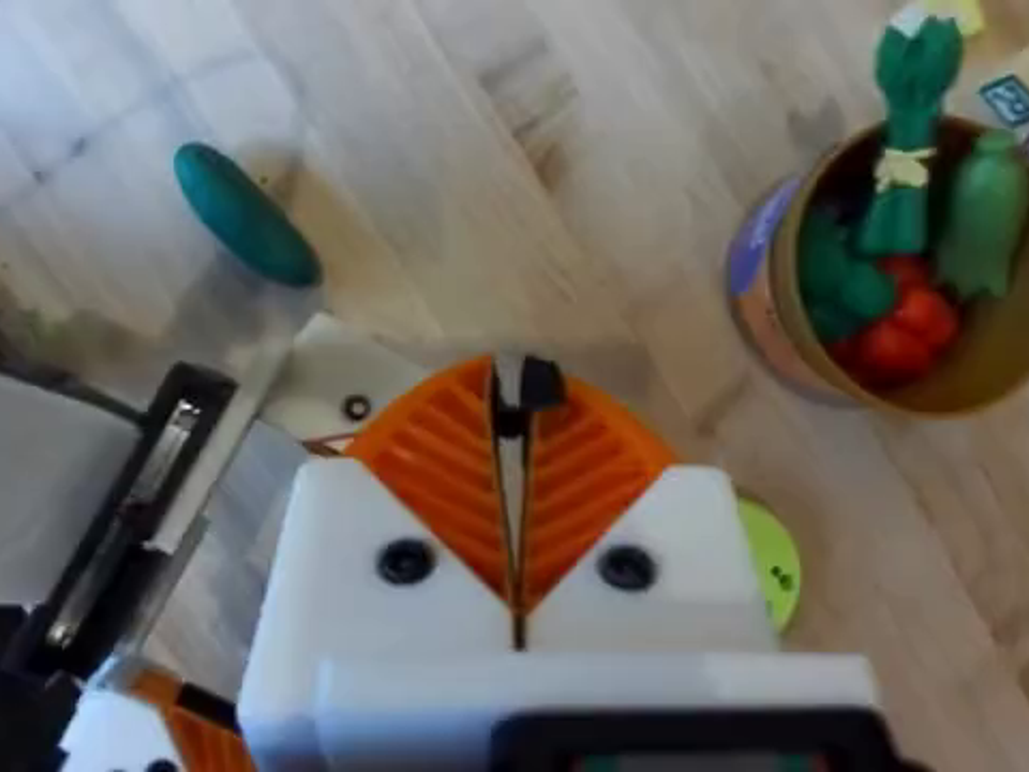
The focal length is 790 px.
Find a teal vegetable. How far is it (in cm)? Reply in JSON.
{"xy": [245, 206], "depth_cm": 40.0}
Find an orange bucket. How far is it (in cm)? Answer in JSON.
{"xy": [920, 266], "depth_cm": 40.5}
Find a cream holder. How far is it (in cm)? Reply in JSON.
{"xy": [331, 397], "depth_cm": 25.3}
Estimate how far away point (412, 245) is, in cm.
43.4
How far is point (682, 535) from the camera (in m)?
0.147
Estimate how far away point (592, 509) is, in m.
0.157
